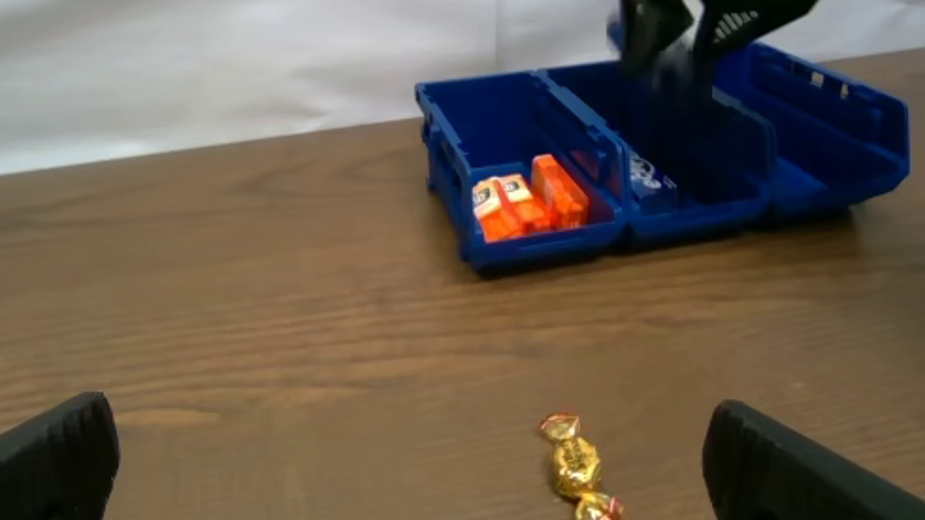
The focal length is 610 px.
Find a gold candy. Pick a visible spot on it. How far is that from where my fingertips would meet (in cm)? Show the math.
Where the fingertips would meet: pixel (399, 436), depth ≈ 9.6 cm
Gold candy: pixel (575, 470), depth ≈ 26.3 cm
Forward = object depth - fingertip depth = 26.3 - 9.6 = 16.7 cm
Right of the fingertips ≈ 7.7 cm
Down from the fingertips ≈ 7.6 cm
Distance = √(forward² + right² + down²) = √(16.7² + 7.7² + 7.6²) = 19.9 cm
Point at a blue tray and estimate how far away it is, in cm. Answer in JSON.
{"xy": [752, 155], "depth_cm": 39.3}
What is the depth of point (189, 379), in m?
0.342
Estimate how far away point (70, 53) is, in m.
0.541
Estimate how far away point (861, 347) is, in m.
0.325
